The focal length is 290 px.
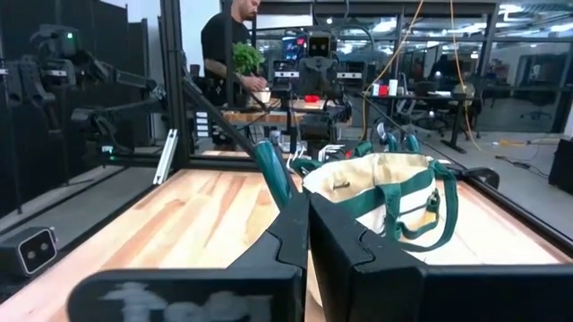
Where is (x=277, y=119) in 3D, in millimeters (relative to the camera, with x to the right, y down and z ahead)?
(-48, -227, 1660)

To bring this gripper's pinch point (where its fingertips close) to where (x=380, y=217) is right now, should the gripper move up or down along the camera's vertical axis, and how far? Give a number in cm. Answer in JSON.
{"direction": "down", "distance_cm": 4.0}

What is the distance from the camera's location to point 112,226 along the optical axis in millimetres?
487

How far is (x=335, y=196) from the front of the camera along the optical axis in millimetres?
297

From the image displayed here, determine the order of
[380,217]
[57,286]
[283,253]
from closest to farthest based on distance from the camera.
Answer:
1. [283,253]
2. [380,217]
3. [57,286]

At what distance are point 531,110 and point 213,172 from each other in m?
5.468

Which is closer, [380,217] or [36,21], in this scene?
[380,217]

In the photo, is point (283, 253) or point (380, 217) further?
point (380, 217)

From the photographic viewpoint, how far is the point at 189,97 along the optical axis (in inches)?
29.29

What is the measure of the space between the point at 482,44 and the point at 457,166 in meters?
4.731

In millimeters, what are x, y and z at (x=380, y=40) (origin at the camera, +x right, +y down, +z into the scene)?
(1379, -1718, 4203)

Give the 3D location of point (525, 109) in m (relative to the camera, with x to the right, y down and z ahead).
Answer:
(3.705, -0.767, 4.445)

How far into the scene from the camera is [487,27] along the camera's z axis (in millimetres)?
4291

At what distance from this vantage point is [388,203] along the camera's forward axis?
28.6 centimetres

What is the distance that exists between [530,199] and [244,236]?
3125 millimetres

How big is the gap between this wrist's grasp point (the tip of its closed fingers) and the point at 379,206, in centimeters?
20.2

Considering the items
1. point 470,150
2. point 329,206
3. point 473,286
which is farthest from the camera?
point 470,150

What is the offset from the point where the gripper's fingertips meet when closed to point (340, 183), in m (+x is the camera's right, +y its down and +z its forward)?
(0.046, 0.007, 0.192)

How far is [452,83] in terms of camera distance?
4347mm

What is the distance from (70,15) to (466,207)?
3.519 meters

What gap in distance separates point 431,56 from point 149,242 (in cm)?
482.0

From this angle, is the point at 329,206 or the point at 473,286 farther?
the point at 329,206

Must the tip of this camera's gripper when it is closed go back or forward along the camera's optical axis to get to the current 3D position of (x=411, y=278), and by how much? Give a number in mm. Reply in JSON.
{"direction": "back", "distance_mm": 71}

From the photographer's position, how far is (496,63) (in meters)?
4.371

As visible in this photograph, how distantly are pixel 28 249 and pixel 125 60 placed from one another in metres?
3.893

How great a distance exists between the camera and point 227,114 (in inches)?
70.34

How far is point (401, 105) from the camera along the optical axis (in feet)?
13.976
